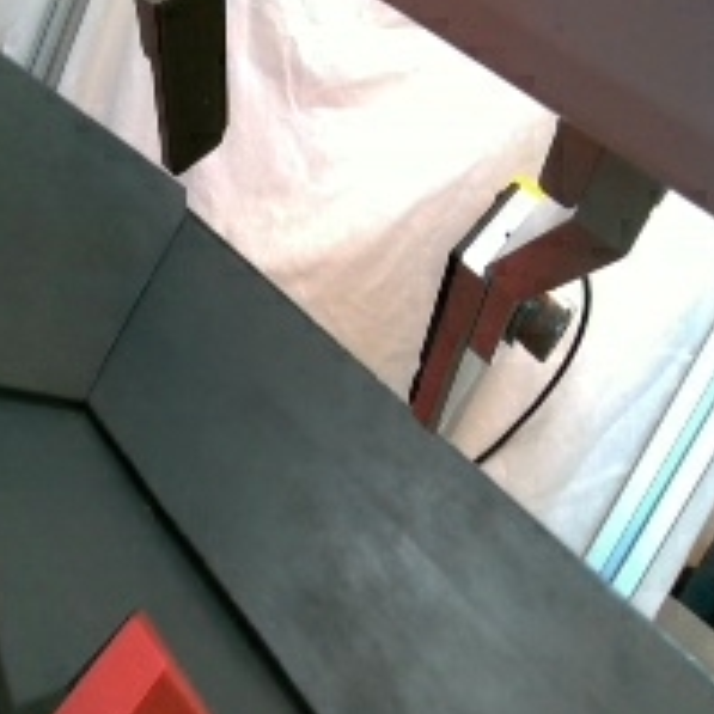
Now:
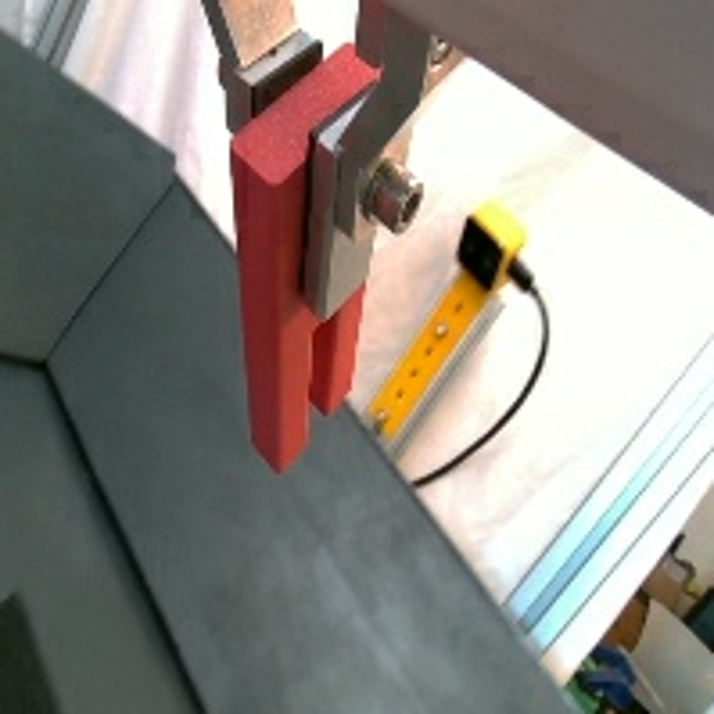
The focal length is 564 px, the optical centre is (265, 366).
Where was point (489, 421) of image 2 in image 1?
[531, 394]
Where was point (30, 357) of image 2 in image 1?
[72, 396]
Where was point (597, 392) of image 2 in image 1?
[635, 344]
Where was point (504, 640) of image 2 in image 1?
[597, 593]
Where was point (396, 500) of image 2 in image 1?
[465, 478]
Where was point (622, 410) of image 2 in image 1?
[663, 356]
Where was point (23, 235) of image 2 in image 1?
[56, 271]
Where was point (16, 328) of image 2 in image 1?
[56, 367]
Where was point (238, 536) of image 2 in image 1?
[318, 538]
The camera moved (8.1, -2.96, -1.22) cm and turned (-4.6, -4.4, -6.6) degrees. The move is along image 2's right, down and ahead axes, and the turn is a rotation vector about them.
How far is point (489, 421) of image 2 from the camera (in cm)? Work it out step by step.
Same point in image 1: (531, 394)
Lens distortion: small, but non-square pixels can throw off triangulation
Depth: about 52.0 cm
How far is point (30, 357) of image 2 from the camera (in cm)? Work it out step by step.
Same point in image 1: (72, 396)
Lens distortion: small
Without the rotation = (72, 396) rotated by (4.6, 4.4, 6.6) degrees = (120, 331)
Shift in x = 120 - 30 = 90 px
Pixels from centre = 120 - 265 = -145 px
Depth = (focal length * move right - pixels from centre * move ahead) / shift = (564 * 8.1 - (-145) * (-1.22)) / 90 = (4568.4 - 176.9) / 90 = 4391.5 / 90 = 48.8 cm
